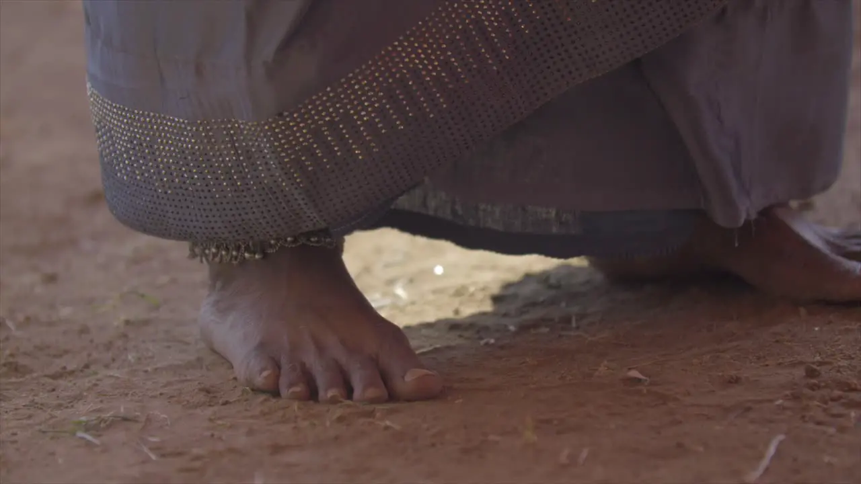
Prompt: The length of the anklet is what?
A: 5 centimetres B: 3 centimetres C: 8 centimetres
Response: C

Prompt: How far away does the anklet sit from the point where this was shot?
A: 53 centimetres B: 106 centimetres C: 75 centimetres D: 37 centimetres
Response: C

